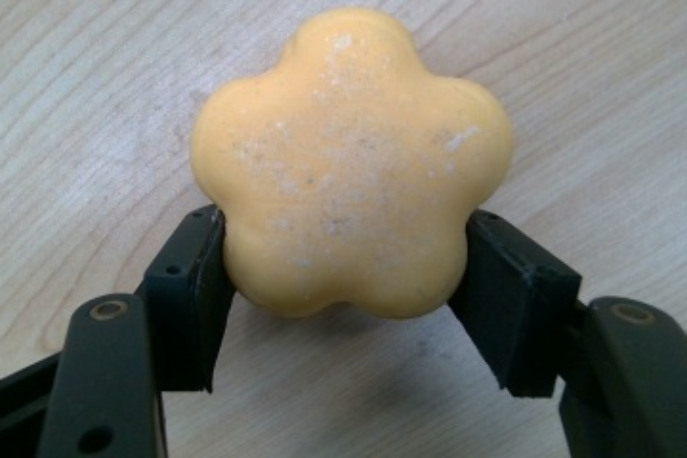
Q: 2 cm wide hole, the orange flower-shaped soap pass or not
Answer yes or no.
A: No.
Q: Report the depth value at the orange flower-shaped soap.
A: About 7.1 cm.
